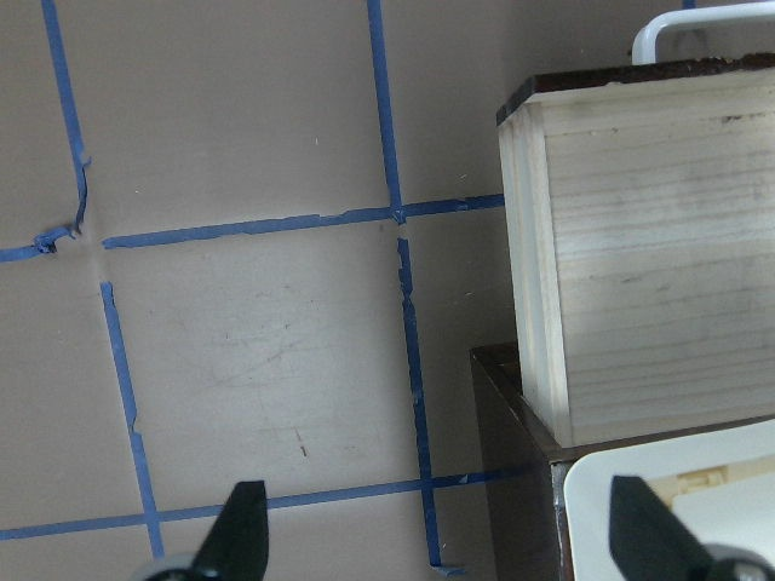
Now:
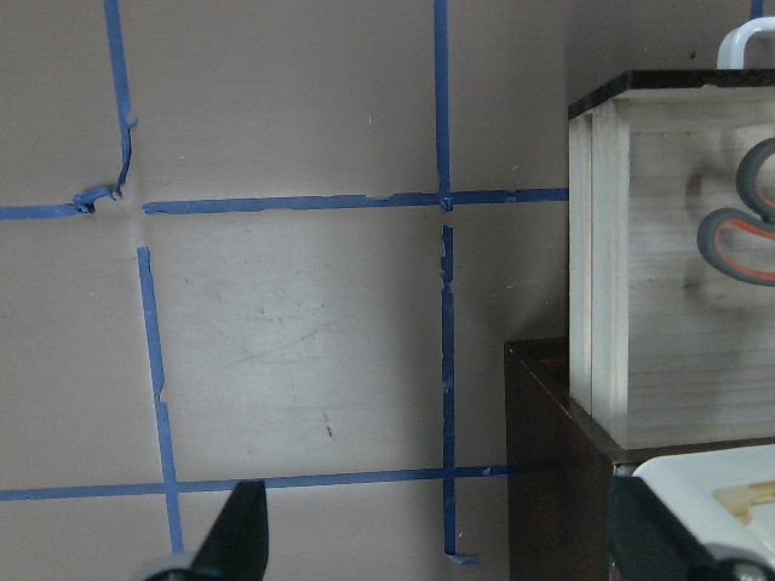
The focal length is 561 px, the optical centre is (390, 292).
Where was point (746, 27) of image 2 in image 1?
[655, 22]
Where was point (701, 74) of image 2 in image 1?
[605, 72]
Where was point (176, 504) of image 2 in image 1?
[158, 533]
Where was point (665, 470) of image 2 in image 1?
[598, 466]
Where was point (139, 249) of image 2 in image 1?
[102, 285]
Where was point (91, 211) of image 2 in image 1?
[52, 251]
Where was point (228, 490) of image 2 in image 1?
[208, 515]
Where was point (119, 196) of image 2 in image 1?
[78, 234]
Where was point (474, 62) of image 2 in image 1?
[413, 77]
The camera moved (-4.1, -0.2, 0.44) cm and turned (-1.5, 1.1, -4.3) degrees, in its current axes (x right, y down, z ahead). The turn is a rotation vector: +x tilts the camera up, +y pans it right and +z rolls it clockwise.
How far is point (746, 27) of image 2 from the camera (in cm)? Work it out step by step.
In image 1: (655, 22)
Lens distortion: small
Corrected for the turn = (655, 22) rotated by (1.5, -1.1, 4.3) degrees = (665, 27)
Disparity in x = 665 − 746 = -81 px
Pixels from centre = 665 − 390 = 275 px
Depth = (focal length × move right − pixels from centre × move ahead) ÷ disparity = (561 × (-4.1) − 275 × 0.44) ÷ (-81) = (-2300.1 − 121) ÷ (-81) = -2421.1 ÷ (-81) = 29.9 cm
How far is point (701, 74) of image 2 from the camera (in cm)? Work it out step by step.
In image 1: (605, 72)
Lens distortion: small
Corrected for the turn = (605, 72) rotated by (1.5, -1.1, 4.3) degrees = (611, 73)
Disparity in x = 611 − 701 = -90 px
Pixels from centre = 611 − 390 = 221 px
Depth = (focal length × move right − pixels from centre × move ahead) ÷ disparity = (561 × (-4.1) − 221 × 0.44) ÷ (-90) = (-2300.1 − 97.24) ÷ (-90) = -2397.34 ÷ (-90) = 26.6 cm
